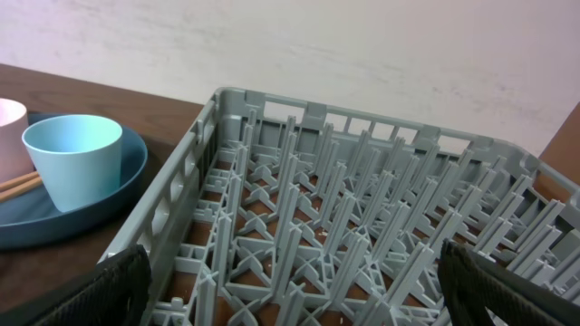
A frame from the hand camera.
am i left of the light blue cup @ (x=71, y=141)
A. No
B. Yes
A
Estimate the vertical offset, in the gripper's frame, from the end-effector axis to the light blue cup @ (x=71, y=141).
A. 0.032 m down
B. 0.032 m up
A
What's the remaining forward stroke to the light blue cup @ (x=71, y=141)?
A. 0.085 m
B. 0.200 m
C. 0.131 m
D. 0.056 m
B
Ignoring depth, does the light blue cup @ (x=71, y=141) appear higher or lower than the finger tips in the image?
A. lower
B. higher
B
